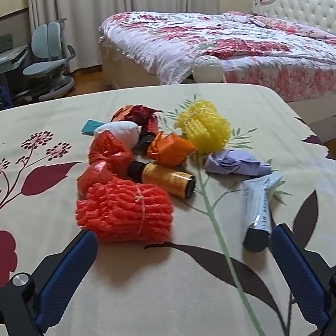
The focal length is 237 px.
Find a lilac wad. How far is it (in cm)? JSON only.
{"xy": [236, 165], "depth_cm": 25.1}
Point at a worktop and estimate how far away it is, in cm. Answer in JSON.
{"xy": [141, 330], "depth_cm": 13.9}
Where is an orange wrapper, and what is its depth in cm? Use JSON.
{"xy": [170, 147], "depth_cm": 23.2}
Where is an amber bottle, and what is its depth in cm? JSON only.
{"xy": [166, 176], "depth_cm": 23.2}
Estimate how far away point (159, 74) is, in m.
0.76
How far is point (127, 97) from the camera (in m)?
0.44
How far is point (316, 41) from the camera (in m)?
1.35
